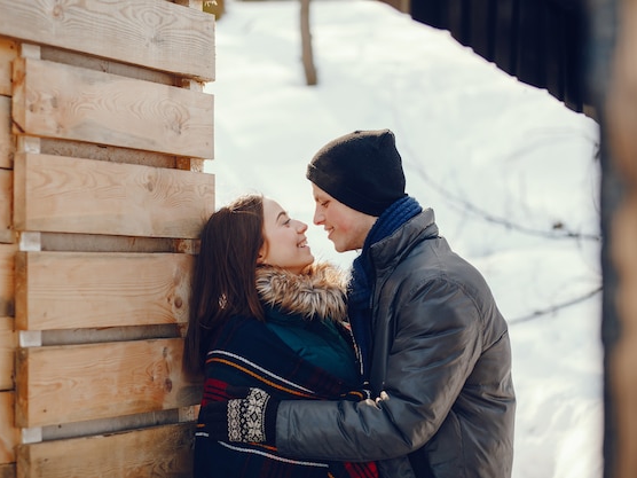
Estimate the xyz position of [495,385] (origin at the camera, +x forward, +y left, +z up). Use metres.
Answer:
(2.96, -0.64, -0.53)

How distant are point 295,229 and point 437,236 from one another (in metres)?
0.64

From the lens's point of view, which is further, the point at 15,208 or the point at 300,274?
the point at 300,274

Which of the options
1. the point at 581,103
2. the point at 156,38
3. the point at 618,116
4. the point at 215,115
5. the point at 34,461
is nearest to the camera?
the point at 618,116

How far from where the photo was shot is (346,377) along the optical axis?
125 inches

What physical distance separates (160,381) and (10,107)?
120 centimetres

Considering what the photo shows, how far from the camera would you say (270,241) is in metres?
3.44

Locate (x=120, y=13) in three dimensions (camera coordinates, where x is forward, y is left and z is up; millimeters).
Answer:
(3125, 761, 869)

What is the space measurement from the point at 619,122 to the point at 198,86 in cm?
250

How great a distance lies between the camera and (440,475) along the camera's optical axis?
2.87 metres

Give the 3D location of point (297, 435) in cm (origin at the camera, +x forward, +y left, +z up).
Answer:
(289, 8, -70)

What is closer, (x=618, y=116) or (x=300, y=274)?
(x=618, y=116)

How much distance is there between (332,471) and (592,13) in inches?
86.4

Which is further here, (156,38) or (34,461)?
(156,38)

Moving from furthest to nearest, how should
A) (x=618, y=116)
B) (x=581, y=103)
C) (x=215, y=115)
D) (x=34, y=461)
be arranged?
(x=215, y=115) > (x=581, y=103) > (x=34, y=461) > (x=618, y=116)

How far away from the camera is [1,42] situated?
277cm

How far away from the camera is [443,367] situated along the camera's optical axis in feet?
9.05

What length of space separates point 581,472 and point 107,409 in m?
4.16

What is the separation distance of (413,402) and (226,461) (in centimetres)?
79

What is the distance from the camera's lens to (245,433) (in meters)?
2.95

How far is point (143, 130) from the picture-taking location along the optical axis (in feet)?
10.6

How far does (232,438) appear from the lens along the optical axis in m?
2.97

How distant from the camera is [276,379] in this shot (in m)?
3.09
